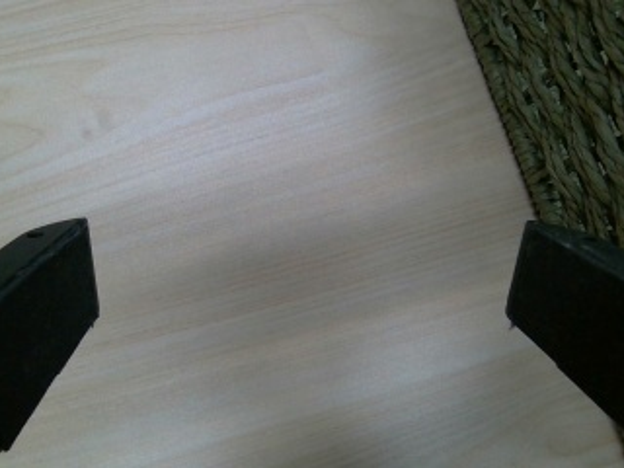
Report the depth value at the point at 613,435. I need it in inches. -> 6.6
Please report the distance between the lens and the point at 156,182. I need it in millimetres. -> 160
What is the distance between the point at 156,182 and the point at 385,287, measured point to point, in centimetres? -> 9.7
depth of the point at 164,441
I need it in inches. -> 5.8
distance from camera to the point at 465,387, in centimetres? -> 16.3
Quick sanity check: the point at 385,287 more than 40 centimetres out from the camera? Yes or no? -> no
